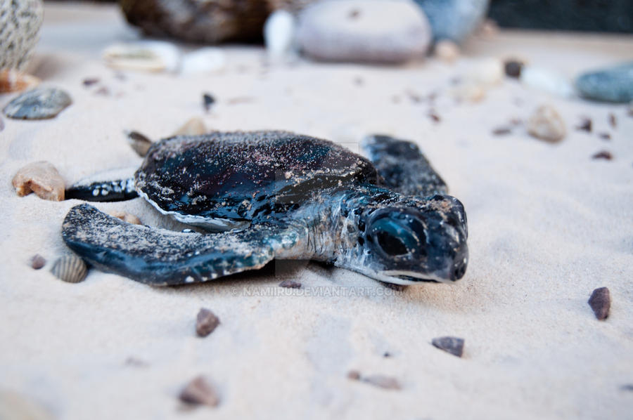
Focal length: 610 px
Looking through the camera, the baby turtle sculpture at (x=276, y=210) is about 106 millimetres away.
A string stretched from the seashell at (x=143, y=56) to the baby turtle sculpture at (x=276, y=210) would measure 126 millimetres.
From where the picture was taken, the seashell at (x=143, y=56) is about 207 millimetres away.
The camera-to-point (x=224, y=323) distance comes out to 87 millimetres.
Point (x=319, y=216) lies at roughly 106 millimetres from the camera.
